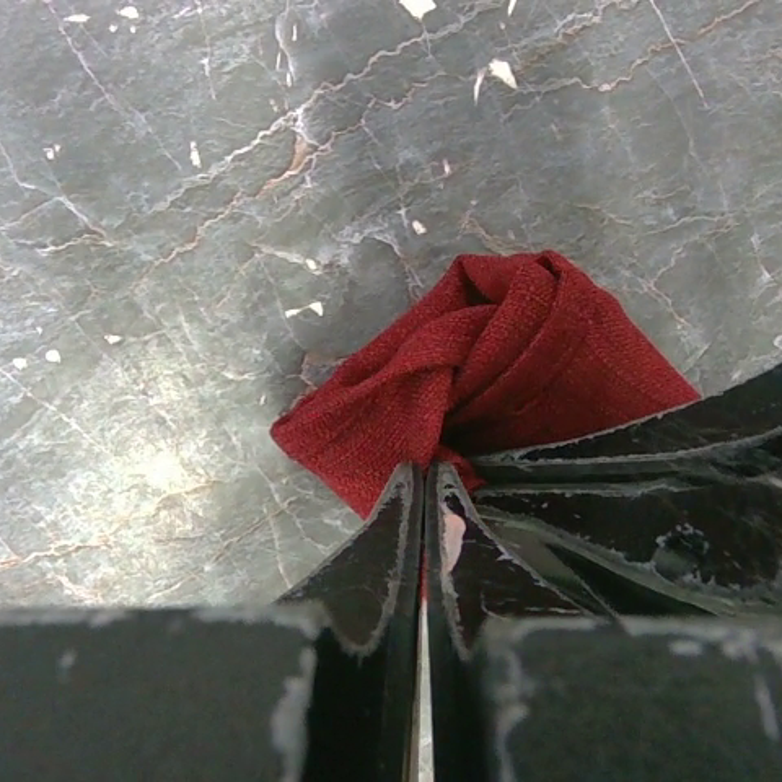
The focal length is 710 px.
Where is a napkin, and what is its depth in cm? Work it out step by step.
Pixel: (499, 367)
Edge pixels: (279, 446), (623, 310)
Span in pixels = sqrt((623 - 279)^2 + (446 - 310)^2) = 370 px
Actual span: about 8.3 cm
Depth = focal length * actual span / span in pixels = 710 * 8.3 / 370 = 15.9 cm
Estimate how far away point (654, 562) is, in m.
0.104
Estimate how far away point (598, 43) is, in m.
0.173
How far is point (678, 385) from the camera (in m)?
0.166
